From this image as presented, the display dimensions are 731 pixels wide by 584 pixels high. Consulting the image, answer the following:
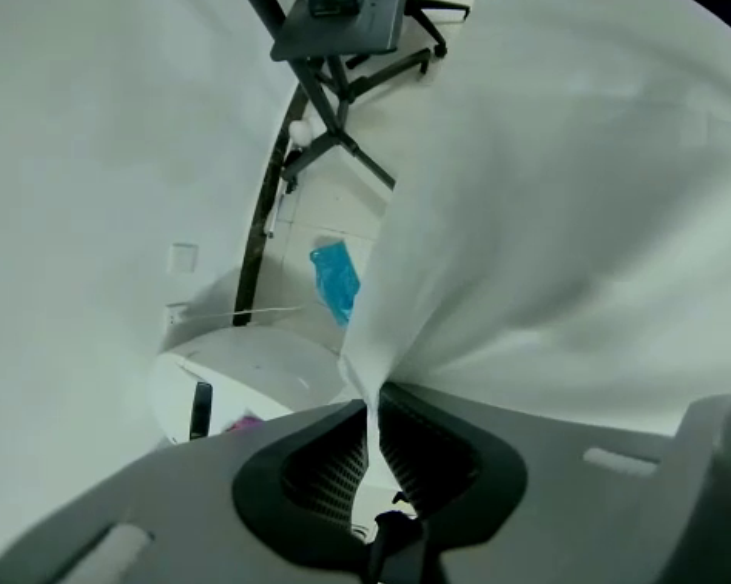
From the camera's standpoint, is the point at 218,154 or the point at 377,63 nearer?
the point at 218,154

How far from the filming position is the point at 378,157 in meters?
0.843

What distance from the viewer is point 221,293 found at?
784 millimetres

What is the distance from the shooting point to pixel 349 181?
86.9 centimetres

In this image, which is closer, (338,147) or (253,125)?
(253,125)

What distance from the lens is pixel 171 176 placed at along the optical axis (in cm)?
47.5

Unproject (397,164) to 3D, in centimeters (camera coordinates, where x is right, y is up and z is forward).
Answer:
(12.4, 50.5, 83.5)

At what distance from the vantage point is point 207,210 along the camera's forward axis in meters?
0.628

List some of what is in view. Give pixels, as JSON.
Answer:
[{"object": "cloth", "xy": [599, 198]}]

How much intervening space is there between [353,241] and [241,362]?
0.578m

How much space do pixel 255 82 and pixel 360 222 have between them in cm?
65.2

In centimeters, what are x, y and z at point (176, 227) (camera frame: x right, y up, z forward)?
(-53.8, 17.5, 54.3)

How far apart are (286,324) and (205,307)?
0.326 metres

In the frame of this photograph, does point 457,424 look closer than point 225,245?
Yes

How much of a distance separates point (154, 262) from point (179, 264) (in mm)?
81

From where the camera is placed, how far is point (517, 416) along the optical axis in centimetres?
6.6

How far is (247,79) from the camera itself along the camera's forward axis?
1.806 feet

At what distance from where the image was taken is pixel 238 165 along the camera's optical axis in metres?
0.682
